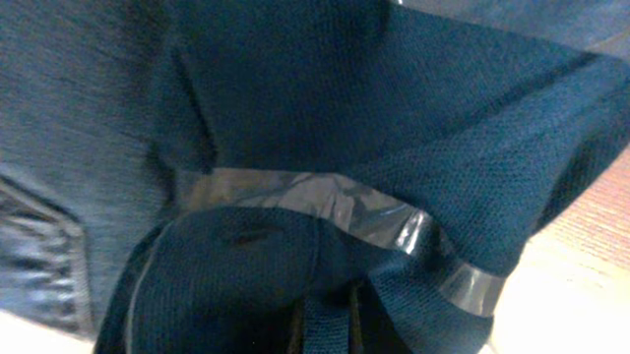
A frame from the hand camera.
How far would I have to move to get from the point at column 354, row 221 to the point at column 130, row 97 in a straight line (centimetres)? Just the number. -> 8.3
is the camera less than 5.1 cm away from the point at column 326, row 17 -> No.
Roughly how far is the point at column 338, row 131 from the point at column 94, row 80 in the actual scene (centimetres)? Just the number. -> 8.0
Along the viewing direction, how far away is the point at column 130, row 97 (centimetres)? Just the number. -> 10.3
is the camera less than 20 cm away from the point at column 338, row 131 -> Yes.
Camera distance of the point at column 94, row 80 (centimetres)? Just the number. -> 10.1
